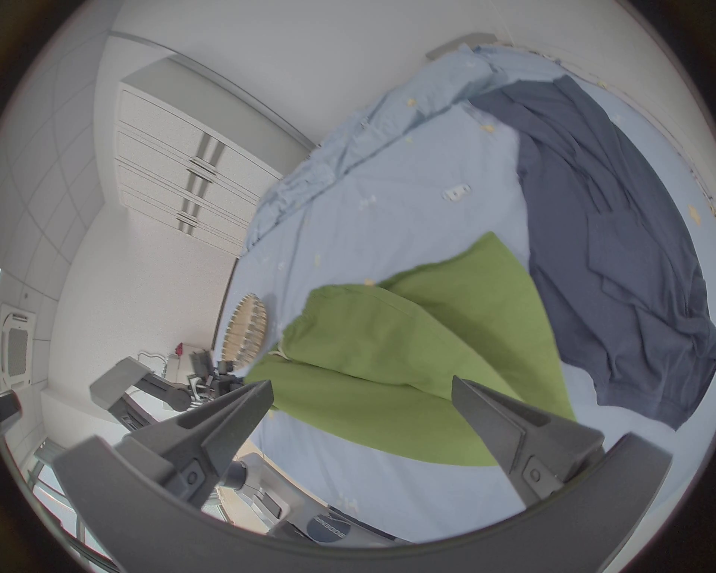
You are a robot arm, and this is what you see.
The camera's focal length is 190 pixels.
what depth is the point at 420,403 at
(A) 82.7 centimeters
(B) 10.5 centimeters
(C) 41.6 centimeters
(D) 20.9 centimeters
D
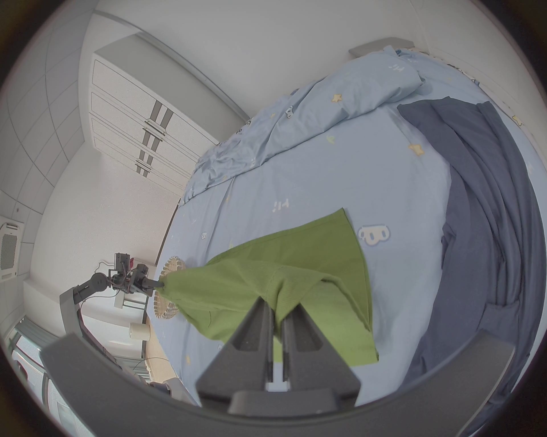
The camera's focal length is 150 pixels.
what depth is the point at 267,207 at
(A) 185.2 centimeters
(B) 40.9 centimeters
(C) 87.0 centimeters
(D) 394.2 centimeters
B
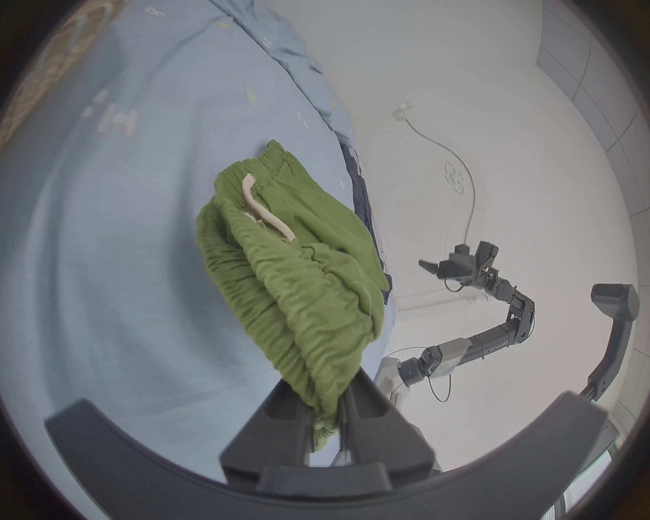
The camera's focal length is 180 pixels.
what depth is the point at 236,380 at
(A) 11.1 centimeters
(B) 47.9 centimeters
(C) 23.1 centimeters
A
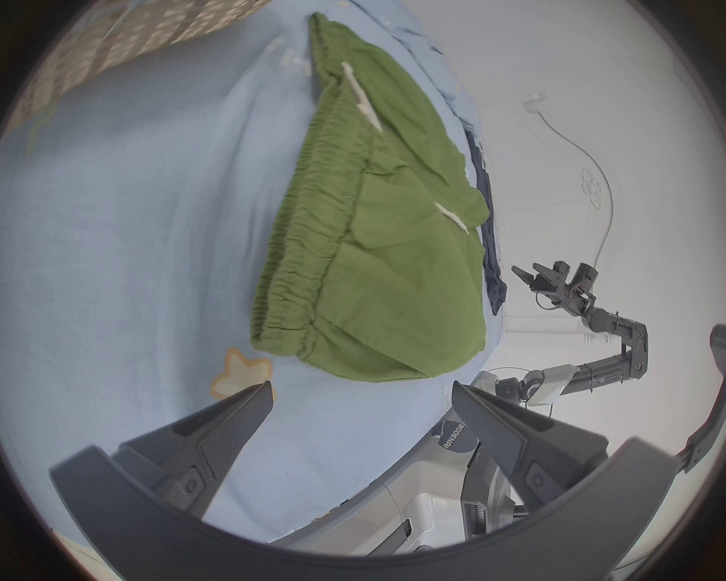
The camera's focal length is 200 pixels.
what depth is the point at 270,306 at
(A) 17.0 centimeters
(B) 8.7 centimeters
B
